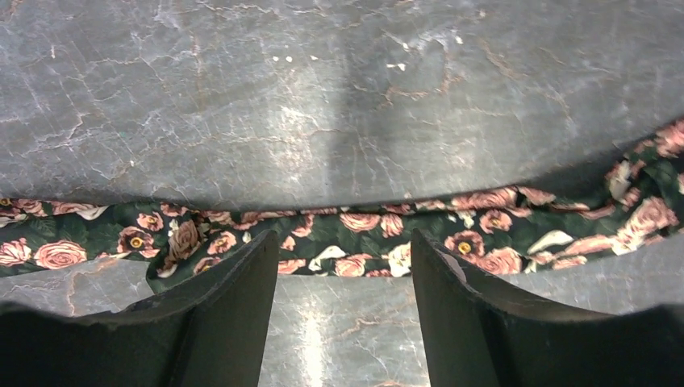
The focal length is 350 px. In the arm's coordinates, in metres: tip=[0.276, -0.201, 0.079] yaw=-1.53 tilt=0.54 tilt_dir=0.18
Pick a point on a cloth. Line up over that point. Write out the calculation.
Cloth: pixel (519, 230)
Where the gripper would land: (352, 186)
Offset right in the image: about 0.098 m
Offset up in the image: about -0.021 m
Image right, in the arm's axes = (cos(yaw), sin(yaw)) = (cos(-1.53), sin(-1.53)) = (0.041, -0.999)
Image up, in the arm's axes = (-sin(yaw), cos(yaw)) = (0.999, 0.041)
Move = offset right * image right + offset up * image up = 0.098 * (0.041, -0.999) + (-0.021) * (0.999, 0.041) = (-0.017, -0.099) m
Target = tip + move = (0.276, -0.201) + (-0.017, -0.099) = (0.259, -0.300) m
Length of the move = sqrt((-0.017)^2 + (-0.099)^2) = 0.100 m
Lined up to begin with (within 0.02 m)? 0.100 >= 0.02, so no
